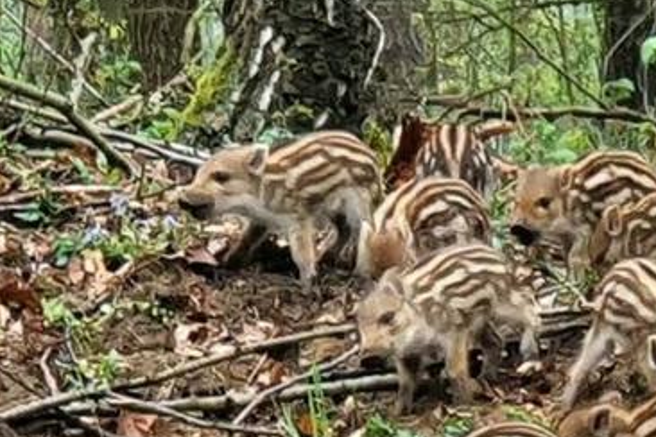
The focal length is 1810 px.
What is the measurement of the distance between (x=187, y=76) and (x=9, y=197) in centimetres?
149

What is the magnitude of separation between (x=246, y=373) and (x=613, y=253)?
1.63m

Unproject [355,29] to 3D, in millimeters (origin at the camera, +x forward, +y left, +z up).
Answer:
(8637, -133, 902)

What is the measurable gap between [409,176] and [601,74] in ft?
18.6

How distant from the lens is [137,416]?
6659 mm

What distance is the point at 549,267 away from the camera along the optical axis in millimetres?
8043

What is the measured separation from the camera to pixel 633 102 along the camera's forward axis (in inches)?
536

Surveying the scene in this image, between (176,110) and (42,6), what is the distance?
3.85 feet

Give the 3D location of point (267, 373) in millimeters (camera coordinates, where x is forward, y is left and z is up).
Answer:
(7006, 233, -601)

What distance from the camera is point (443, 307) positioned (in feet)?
22.2

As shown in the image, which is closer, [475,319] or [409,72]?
[475,319]

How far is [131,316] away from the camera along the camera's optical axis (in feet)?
24.4

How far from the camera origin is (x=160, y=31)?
43.5ft

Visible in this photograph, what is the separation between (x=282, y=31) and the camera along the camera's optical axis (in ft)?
28.1

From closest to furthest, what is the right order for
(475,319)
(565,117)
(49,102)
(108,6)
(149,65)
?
(475,319) → (49,102) → (565,117) → (149,65) → (108,6)

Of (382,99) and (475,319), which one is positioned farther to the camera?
(382,99)

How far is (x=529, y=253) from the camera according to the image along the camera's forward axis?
8.26 m

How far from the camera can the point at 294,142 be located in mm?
8009

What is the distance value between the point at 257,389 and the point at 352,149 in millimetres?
1456

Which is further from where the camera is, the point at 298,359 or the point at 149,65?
the point at 149,65

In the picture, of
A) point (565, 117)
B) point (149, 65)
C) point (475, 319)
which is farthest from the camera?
point (149, 65)

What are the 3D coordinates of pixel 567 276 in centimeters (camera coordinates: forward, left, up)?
(793, -105, -26)

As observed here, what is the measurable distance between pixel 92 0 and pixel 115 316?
6.87 m
